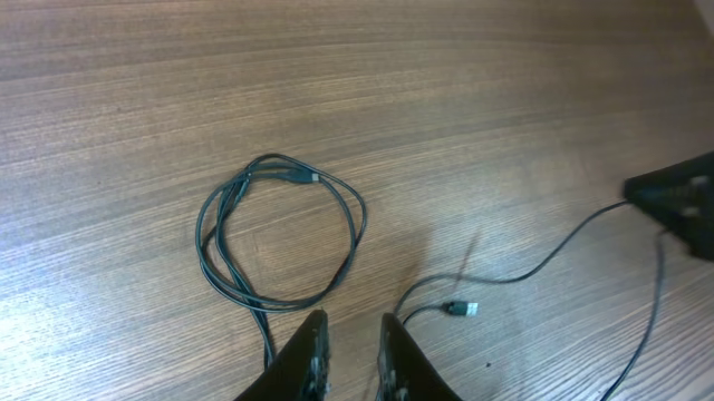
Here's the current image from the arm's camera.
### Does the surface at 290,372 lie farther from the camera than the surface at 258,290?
no

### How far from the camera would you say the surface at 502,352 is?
37.9 cm

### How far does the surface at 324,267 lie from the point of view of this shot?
34.3 cm

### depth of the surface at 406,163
40.1 cm

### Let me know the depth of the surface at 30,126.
29.6 cm

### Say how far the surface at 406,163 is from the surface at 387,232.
8.3 cm

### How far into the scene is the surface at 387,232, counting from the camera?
37.3 cm

